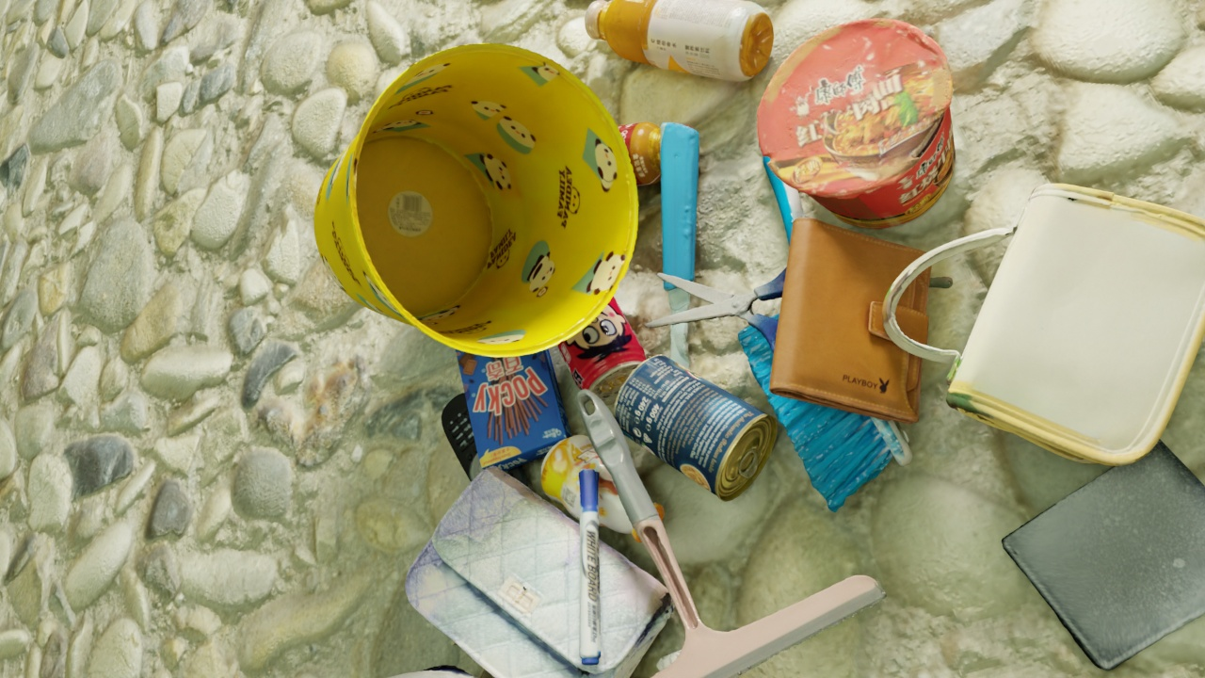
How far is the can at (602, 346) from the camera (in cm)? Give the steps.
Opposite edges: (576, 384), (635, 333)
Physical size across the view ~ 6.9 cm
Size in pixels = sqrt((635 - 576)**2 + (384 - 333)**2) = 78 px
Focal length ~ 860 px
Depth = focal length * physical size / size in pixels = 860 * 6.9 / 78 = 76.1 cm
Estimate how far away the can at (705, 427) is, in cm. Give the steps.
Opposite edges: (624, 381), (761, 470)
Physical size across the view ~ 12.9 cm
Size in pixels = sqrt((761 - 624)**2 + (470 - 381)**2) = 163 px
Depth = focal length * physical size / size in pixels = 860 * 12.9 / 163 = 68.1 cm
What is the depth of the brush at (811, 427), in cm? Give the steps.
Opposite edges: (765, 158), (909, 458)
Physical size across the view ~ 26.4 cm
Size in pixels = sqrt((909 - 765)**2 + (458 - 158)**2) = 333 px
Depth = focal length * physical size / size in pixels = 860 * 26.4 / 333 = 68.2 cm
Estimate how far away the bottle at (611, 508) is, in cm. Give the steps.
Opposite edges: (575, 434), (637, 541)
Physical size across the view ~ 10.4 cm
Size in pixels = sqrt((637 - 575)**2 + (541 - 434)**2) = 124 px
Depth = focal length * physical size / size in pixels = 860 * 10.4 / 124 = 72.1 cm
